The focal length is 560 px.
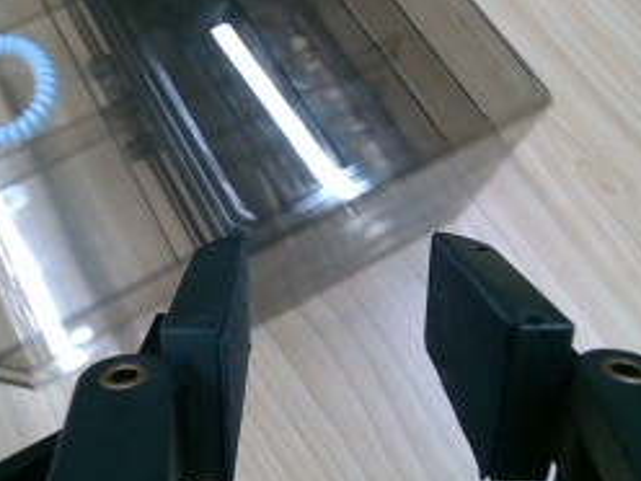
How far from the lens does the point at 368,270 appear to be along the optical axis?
28.9 cm

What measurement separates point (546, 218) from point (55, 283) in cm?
24.7

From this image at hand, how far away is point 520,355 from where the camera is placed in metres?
0.07

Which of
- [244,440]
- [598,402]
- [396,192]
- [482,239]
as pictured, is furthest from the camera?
[482,239]

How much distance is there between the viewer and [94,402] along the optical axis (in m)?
0.06

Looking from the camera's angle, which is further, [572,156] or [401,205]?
[572,156]

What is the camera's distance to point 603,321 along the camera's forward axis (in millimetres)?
294

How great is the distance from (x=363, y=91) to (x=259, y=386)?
0.559ft

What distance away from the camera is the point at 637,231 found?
315 millimetres

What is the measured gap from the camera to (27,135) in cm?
23.1

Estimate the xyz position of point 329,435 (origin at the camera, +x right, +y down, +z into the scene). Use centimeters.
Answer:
(0.4, 8.9, 25.8)

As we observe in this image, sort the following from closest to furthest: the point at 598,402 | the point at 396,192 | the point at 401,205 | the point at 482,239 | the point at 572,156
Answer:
the point at 598,402, the point at 396,192, the point at 401,205, the point at 482,239, the point at 572,156

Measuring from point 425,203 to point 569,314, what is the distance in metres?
0.11

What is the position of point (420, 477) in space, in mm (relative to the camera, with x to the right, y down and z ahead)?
(45, 107, 256)

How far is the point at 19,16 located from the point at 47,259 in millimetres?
138

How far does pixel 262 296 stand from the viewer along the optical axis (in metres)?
0.23

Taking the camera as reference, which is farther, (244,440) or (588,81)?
(588,81)

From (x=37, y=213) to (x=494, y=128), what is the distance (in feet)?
0.59

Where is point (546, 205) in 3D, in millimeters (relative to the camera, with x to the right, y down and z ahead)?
(123, -19, 314)

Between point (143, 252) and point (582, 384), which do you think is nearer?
point (582, 384)

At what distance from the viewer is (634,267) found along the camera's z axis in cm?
30.6

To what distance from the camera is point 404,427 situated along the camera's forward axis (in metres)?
0.26

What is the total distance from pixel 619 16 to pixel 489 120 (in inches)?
9.00
